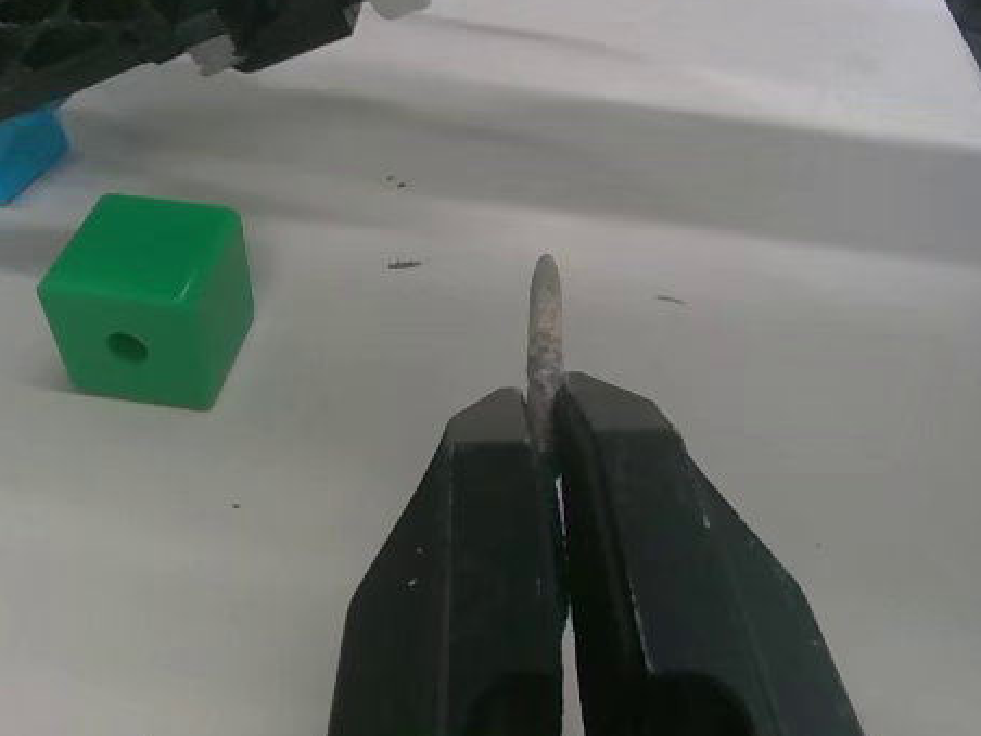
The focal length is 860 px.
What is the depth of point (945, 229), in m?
0.228
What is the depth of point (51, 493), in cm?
15.3
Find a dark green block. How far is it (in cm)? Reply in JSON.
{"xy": [144, 300], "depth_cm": 15.0}
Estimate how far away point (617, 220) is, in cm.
22.2
